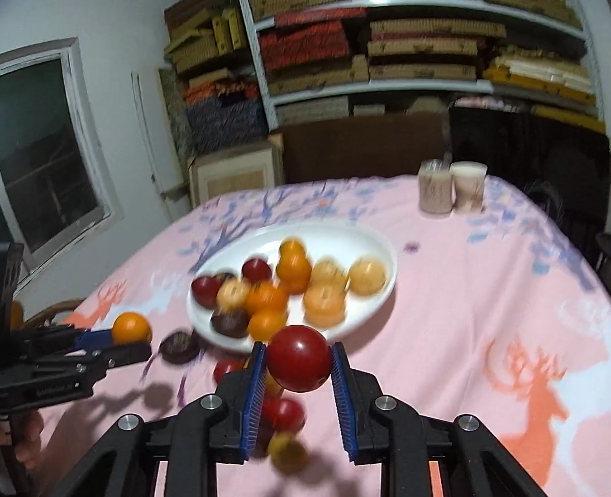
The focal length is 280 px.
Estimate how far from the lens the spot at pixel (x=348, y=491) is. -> 12.9 centimetres.
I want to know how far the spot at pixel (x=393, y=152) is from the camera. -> 127.3 centimetres.
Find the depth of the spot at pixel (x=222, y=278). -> 34.4 centimetres.
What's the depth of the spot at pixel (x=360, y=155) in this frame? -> 133.2 centimetres.
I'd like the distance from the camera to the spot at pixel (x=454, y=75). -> 100.4 centimetres.
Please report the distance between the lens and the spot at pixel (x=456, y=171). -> 44.2 centimetres.
